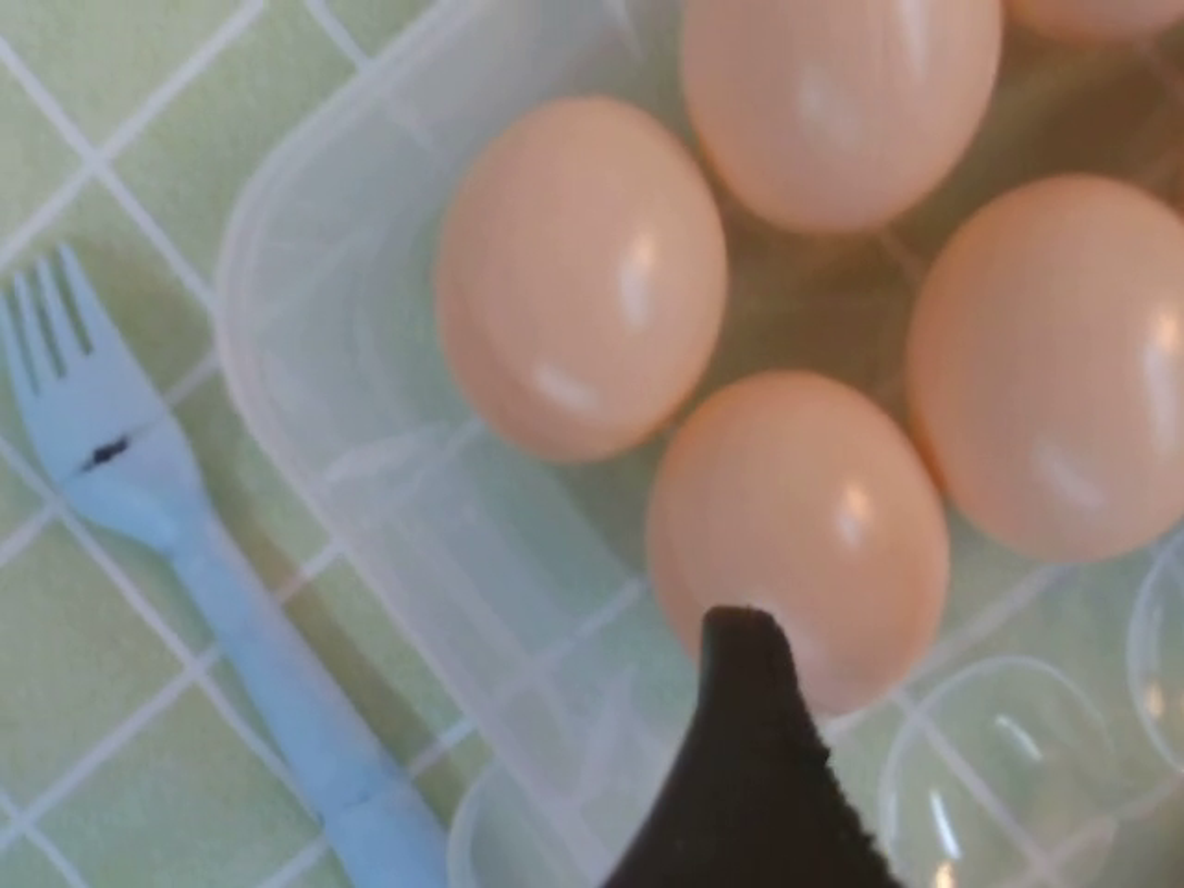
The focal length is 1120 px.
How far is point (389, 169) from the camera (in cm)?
20.2
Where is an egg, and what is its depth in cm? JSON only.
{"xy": [581, 258], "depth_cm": 15.4}
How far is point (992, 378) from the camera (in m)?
0.144
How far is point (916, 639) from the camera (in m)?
0.157
